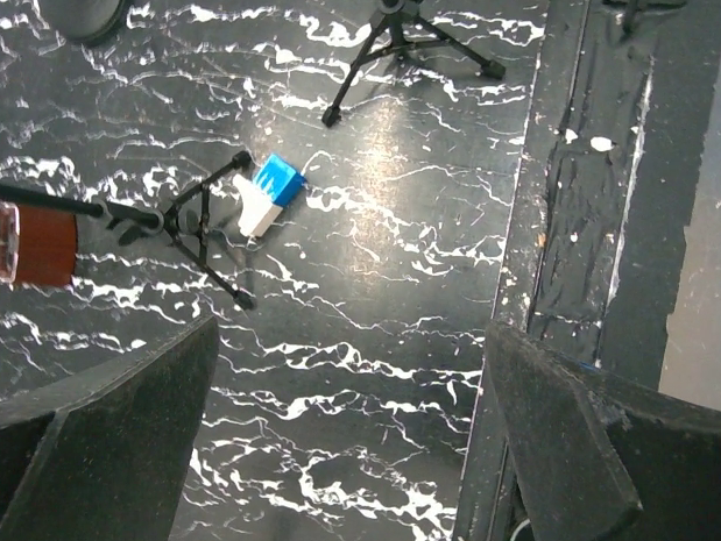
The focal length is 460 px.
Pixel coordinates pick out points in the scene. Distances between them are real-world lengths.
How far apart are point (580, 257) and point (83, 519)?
1.440 ft

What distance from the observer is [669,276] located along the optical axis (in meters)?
0.413

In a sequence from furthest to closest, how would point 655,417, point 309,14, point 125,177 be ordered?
point 125,177 → point 309,14 → point 655,417

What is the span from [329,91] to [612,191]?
293 mm

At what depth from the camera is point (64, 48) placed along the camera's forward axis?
52.5cm

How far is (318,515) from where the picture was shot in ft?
1.527

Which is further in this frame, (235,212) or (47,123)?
(47,123)

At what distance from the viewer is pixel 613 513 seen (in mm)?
77

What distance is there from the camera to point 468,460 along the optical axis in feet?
1.454

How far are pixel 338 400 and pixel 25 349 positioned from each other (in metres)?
0.382

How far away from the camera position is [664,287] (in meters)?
0.414

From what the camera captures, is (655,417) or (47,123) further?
(47,123)

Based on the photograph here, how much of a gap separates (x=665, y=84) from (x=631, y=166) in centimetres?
8.0

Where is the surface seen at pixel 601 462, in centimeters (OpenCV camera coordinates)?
(4.3, 3.4, 8.0)

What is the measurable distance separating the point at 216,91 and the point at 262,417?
35.3cm

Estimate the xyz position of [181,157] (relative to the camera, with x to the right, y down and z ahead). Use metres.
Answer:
(-0.197, -0.124, 0.497)

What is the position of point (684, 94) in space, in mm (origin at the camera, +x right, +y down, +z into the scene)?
(294, -160, 413)

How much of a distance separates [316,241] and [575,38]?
1.042 feet

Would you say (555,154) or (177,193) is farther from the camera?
(177,193)

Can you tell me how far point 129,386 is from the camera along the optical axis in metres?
0.091

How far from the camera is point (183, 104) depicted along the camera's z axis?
1.633 feet

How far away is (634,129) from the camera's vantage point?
42.3 cm

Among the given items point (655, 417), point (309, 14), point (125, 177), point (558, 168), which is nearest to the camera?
point (655, 417)
